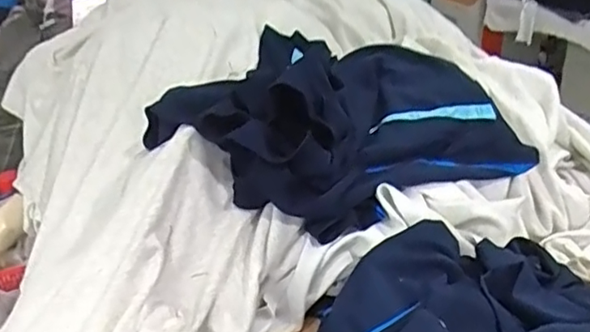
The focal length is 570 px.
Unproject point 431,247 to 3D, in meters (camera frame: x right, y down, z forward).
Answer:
(0.160, 0.096, 0.674)

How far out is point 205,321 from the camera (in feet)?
2.402

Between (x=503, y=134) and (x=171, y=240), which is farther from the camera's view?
(x=503, y=134)

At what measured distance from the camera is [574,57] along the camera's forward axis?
2209mm

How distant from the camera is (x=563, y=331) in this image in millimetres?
475

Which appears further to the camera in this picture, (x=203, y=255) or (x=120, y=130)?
(x=120, y=130)

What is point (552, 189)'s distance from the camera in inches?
35.64

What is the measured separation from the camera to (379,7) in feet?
4.815

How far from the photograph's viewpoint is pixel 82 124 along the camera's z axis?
1057 mm

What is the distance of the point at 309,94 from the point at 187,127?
0.173 meters

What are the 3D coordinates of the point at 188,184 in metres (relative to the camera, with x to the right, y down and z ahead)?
(-0.147, 0.025, 0.793)

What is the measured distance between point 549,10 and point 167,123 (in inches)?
73.49

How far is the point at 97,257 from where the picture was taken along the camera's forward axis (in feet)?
2.473

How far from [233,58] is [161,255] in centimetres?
44.1

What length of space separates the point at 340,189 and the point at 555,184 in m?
0.366

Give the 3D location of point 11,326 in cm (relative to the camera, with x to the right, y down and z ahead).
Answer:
(-39.4, 22.4, 79.9)

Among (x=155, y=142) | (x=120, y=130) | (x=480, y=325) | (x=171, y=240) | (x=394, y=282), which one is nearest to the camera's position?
(x=480, y=325)

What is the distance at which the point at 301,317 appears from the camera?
80.3 centimetres

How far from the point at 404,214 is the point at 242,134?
0.246m

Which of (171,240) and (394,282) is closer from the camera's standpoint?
(394,282)

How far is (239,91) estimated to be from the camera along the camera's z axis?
840 millimetres

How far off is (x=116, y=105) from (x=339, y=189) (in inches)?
18.90

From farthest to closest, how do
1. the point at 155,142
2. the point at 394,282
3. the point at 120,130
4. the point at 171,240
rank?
1. the point at 120,130
2. the point at 155,142
3. the point at 171,240
4. the point at 394,282
